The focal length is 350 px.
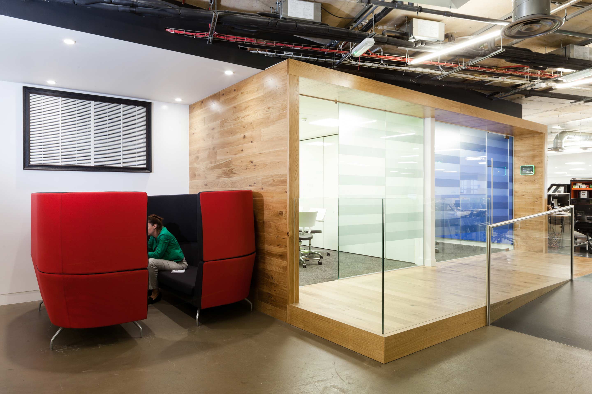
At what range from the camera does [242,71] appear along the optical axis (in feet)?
13.6

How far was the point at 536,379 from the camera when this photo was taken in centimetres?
251

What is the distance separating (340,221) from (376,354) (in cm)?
129

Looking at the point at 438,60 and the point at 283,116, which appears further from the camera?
the point at 438,60

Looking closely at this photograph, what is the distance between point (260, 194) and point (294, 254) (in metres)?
0.83

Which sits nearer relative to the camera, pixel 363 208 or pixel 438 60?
pixel 363 208

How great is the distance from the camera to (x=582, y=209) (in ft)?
27.5

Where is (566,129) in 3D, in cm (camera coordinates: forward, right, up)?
(1165, 892, 223)

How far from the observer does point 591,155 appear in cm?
1471

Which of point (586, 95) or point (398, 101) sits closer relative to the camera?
point (398, 101)

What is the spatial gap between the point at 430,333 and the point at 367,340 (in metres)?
0.63

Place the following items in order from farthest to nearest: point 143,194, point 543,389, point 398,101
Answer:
1. point 398,101
2. point 143,194
3. point 543,389

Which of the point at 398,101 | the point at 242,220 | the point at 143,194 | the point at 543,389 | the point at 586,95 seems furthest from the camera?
the point at 586,95

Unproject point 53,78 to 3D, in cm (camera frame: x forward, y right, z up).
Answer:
(432, -297, 146)

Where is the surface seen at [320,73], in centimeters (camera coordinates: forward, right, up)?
(395, 28, 138)

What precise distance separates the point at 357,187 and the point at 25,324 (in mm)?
4306

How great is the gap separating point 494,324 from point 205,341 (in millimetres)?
2950

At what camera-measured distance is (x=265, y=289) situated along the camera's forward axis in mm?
3969

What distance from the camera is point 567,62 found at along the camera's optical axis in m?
5.13

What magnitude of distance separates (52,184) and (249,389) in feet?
13.1

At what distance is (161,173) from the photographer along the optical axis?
5473 millimetres

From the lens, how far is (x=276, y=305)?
3.78 m

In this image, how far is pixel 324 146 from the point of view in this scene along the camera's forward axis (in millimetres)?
7719
